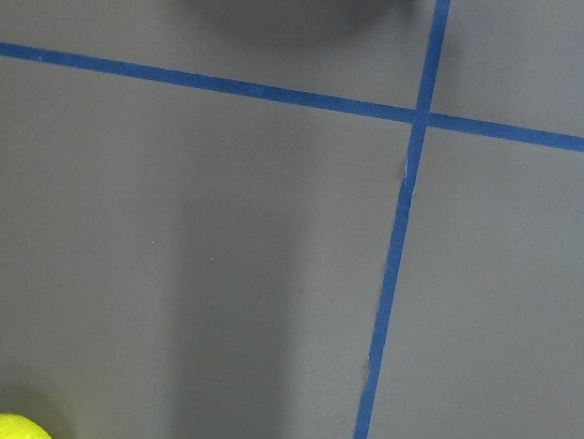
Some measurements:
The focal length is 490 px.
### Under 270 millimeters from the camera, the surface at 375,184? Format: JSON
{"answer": false}

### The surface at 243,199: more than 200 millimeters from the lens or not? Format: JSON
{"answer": true}

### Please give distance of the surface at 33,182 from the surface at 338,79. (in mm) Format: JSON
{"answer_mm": 244}

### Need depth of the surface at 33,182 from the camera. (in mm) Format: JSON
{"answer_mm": 384}

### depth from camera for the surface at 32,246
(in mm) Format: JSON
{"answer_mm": 386}

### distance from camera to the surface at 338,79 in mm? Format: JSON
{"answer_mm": 357}

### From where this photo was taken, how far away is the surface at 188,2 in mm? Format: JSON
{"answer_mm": 365}

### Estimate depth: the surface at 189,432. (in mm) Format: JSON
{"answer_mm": 382}

